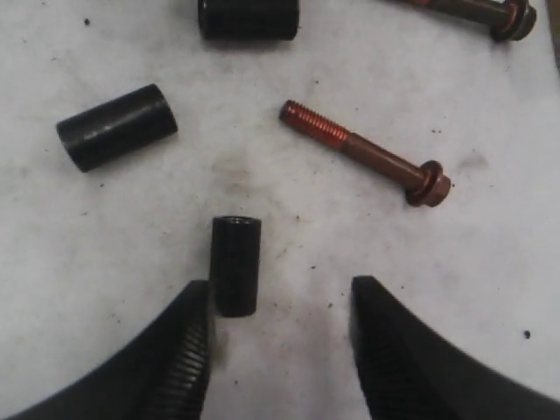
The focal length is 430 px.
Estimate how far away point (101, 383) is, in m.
0.071
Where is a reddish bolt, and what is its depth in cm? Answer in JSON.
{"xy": [367, 153], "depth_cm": 16.4}
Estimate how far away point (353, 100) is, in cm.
17.1
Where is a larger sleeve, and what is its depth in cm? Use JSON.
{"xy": [117, 128], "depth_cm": 13.3}
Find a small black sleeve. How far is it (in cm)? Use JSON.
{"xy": [235, 266], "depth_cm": 14.6}
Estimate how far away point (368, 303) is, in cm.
10.1
